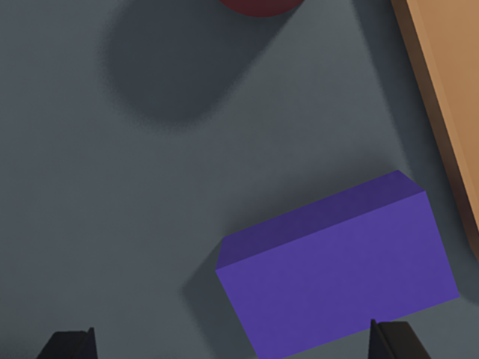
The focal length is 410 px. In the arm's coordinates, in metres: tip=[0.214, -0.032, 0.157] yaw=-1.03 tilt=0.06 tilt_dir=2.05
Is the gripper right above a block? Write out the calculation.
Block: at (336, 266)
Where the gripper would land: (252, 194)
Offset right in the picture ~ 0.037 m
Offset up in the picture ~ -0.021 m
Picture right, in the arm's axes = (cos(yaw), sin(yaw)) = (cos(-1.03), sin(-1.03)) = (0.515, -0.857)
Picture up, in the arm's axes = (-sin(yaw), cos(yaw)) = (0.857, 0.515)
Move = offset right * picture right + offset up * picture up = 0.037 * (0.515, -0.857) + (-0.021) * (0.857, 0.515) = (0.001, -0.043) m
New position = tip + move = (0.214, -0.032) + (0.001, -0.043) = (0.215, -0.075) m
Distance to move = sqrt(0.001**2 + (-0.043)**2) = 0.043 m
Lined up (within 0.02 m)? 0.043 >= 0.02, so no
